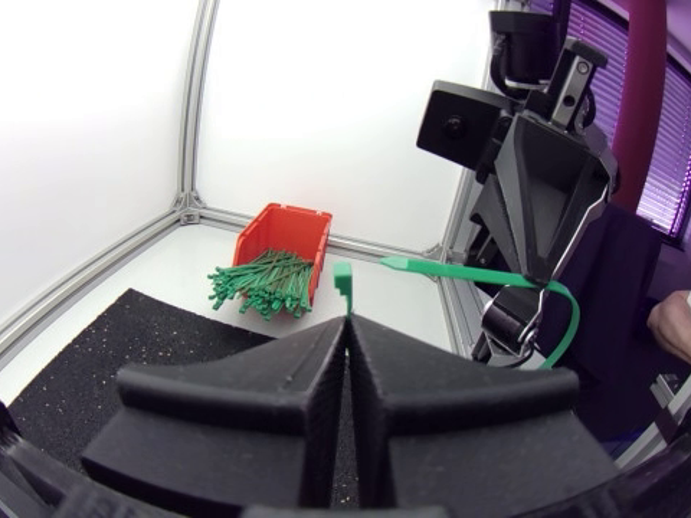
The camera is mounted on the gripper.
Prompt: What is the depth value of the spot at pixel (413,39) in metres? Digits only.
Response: 0.602

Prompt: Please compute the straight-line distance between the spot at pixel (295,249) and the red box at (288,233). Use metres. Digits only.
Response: 0.040

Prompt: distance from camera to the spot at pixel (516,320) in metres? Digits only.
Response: 0.378

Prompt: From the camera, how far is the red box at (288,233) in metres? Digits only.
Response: 0.713

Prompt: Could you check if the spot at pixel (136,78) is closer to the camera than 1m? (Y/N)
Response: Y

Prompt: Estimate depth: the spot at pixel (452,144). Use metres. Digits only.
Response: 0.186

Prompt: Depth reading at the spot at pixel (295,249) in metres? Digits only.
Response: 0.726

